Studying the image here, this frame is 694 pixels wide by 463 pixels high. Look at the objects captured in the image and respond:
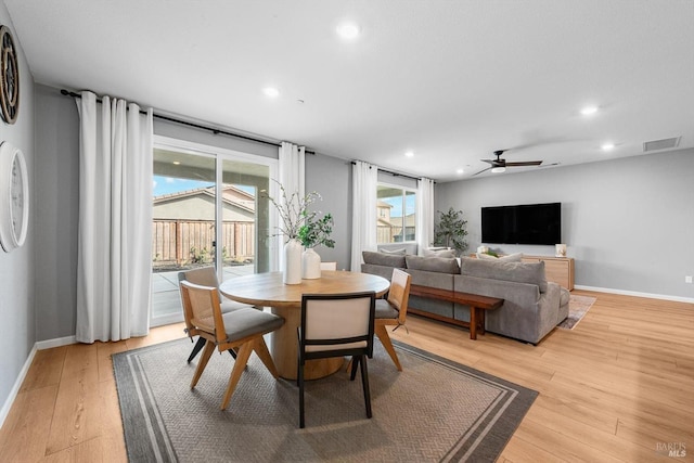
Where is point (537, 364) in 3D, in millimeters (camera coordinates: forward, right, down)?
(2508, 1648, 1155)

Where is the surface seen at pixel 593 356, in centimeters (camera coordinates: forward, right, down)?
(268, 229, 116)

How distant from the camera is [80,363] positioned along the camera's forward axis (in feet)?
7.98

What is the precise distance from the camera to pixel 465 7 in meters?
1.70

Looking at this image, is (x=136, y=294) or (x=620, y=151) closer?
(x=136, y=294)

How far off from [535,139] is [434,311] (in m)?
2.85

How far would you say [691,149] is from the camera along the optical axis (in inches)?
181

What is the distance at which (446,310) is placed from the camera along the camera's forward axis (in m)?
3.53

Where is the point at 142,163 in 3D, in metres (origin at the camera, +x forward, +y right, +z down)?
(3.12, -2.20, -0.74)

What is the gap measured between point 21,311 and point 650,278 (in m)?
8.14

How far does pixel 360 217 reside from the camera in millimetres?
5484

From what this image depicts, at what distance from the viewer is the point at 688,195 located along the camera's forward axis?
464cm

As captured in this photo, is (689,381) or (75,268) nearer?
(689,381)

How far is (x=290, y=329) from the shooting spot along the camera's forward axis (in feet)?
7.47

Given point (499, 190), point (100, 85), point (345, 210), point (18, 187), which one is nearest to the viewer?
point (18, 187)

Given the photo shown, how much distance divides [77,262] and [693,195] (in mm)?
8381

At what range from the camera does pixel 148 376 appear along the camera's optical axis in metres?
2.23

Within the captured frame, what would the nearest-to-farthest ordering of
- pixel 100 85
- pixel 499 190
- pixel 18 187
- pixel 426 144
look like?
pixel 18 187 < pixel 100 85 < pixel 426 144 < pixel 499 190

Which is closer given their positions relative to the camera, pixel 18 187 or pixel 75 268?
pixel 18 187

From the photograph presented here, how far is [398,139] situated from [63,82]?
3.70 meters

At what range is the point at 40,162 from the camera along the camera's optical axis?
2.68 meters

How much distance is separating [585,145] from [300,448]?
5.44m

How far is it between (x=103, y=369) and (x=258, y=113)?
2806mm
